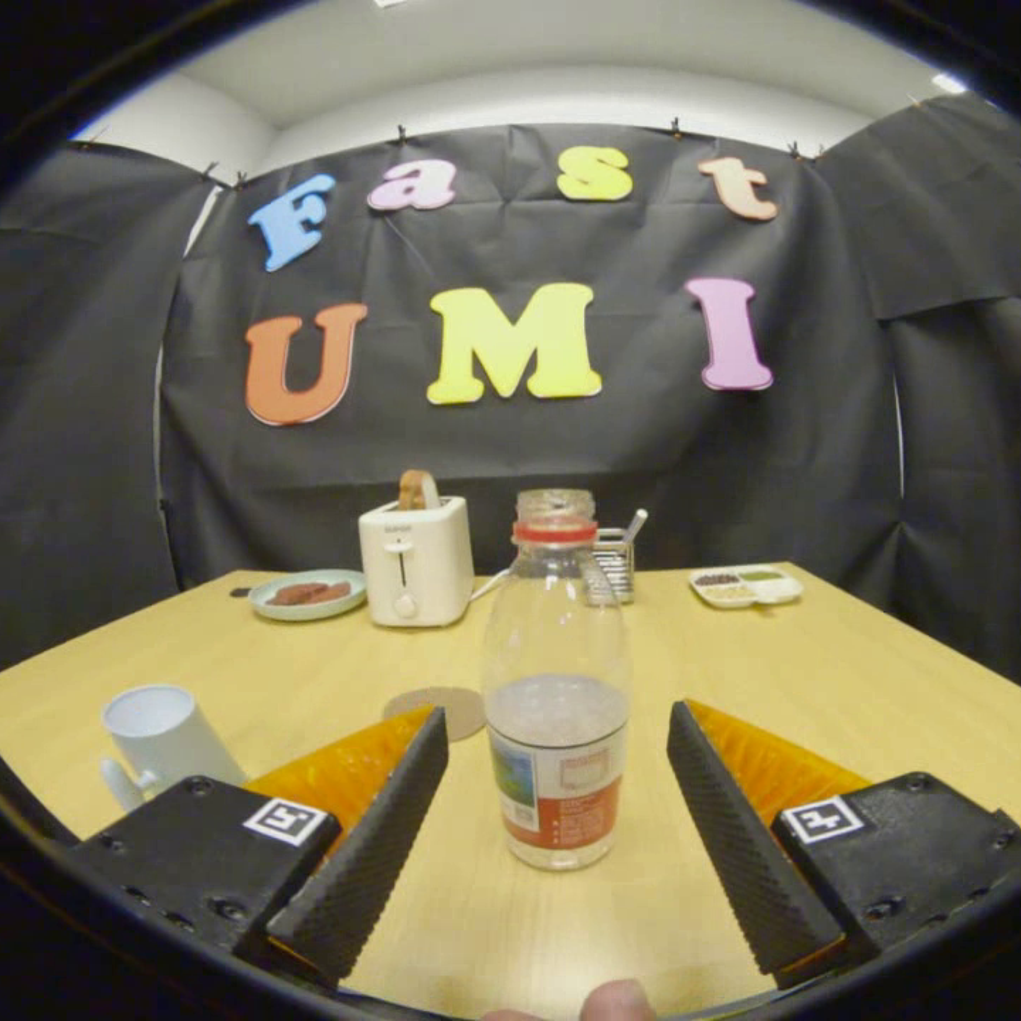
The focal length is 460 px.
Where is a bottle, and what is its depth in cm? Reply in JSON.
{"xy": [559, 657], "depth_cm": 16.9}
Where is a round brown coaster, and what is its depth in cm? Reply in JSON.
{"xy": [464, 718], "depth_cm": 36.0}
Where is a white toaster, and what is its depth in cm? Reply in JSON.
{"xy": [413, 540], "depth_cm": 53.5}
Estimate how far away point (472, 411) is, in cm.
86.1
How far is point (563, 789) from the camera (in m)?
0.17
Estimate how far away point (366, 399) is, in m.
0.87
